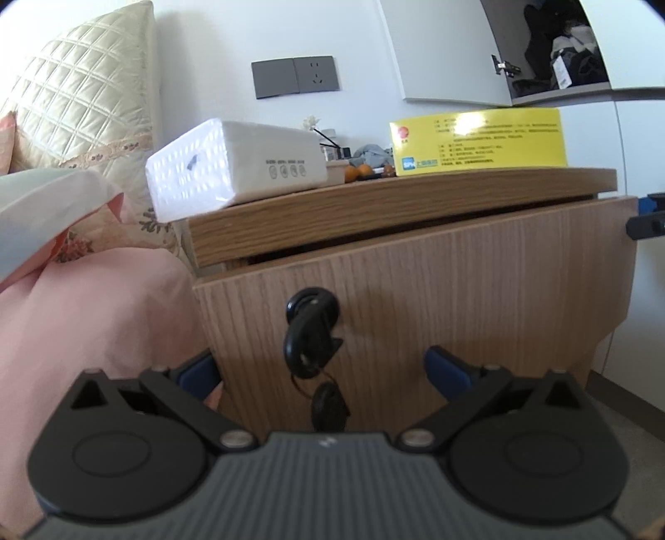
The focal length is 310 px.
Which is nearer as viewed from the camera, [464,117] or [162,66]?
[464,117]

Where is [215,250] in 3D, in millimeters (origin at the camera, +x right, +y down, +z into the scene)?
(-56, -12, 143)

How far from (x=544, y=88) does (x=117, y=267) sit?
0.969m

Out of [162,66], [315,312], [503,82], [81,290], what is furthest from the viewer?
[503,82]

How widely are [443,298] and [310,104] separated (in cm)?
55.7

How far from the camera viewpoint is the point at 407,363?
14.6 centimetres

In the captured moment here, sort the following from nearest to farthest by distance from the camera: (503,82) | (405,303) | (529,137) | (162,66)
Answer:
(405,303), (529,137), (162,66), (503,82)

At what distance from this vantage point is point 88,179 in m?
0.223

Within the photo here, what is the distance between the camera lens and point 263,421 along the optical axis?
0.129 m

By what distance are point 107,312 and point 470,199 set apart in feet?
0.841

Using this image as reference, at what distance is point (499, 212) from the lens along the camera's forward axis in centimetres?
18.5

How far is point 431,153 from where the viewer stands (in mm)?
247

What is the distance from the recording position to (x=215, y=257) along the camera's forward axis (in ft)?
0.472

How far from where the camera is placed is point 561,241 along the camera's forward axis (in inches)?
6.16

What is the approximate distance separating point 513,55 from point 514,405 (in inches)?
39.29

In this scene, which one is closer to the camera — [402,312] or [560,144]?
[402,312]

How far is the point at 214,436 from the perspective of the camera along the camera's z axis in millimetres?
60

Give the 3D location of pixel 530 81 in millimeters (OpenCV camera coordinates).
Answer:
(539, -523, 569)

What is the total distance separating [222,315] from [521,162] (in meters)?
0.255

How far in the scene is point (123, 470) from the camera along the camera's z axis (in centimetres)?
4.2

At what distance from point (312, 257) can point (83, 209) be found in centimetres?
24.1

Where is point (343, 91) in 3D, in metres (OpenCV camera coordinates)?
(0.029, -0.391, 0.566)

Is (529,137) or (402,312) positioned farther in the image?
(529,137)
